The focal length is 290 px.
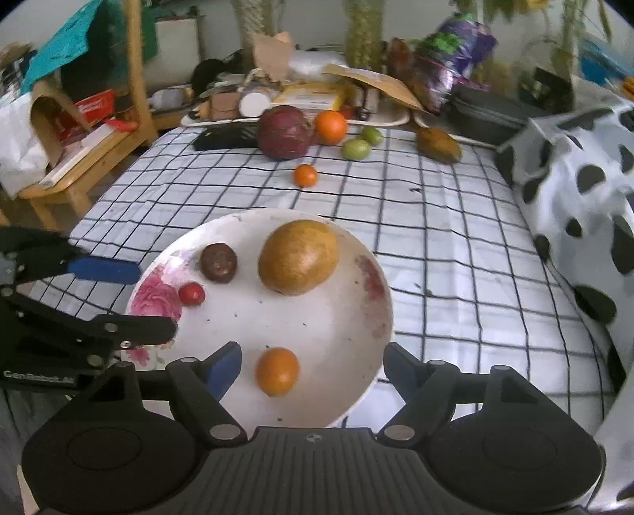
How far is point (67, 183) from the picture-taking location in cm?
52.0

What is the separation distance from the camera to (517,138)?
0.318 meters

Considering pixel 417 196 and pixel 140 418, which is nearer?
pixel 140 418

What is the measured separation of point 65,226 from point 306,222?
0.818 metres

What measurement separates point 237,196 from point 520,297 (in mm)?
319

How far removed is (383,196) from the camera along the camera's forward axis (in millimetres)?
317

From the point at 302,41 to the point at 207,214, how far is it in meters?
0.954

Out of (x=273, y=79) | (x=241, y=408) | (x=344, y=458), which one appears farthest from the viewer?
(x=273, y=79)

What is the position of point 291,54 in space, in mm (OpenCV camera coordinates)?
(-46, -455, 484)

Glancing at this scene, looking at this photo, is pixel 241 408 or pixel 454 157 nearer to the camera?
pixel 241 408

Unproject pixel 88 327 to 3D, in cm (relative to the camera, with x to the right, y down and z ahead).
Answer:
(-10.4, 2.4, 10.6)

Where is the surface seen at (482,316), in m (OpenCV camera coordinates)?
(0.138, 0.034, 0.214)

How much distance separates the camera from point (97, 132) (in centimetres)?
60.6

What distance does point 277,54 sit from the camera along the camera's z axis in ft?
1.472

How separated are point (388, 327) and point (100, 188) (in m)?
0.891

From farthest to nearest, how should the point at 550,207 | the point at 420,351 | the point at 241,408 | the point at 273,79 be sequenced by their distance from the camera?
the point at 273,79 → the point at 550,207 → the point at 420,351 → the point at 241,408

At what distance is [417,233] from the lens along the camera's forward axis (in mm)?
277

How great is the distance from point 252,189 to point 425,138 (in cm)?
24.2

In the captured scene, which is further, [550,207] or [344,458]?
[550,207]

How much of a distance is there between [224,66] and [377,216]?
836mm

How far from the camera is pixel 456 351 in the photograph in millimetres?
198

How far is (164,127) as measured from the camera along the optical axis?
834 millimetres

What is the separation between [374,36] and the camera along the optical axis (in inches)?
16.54
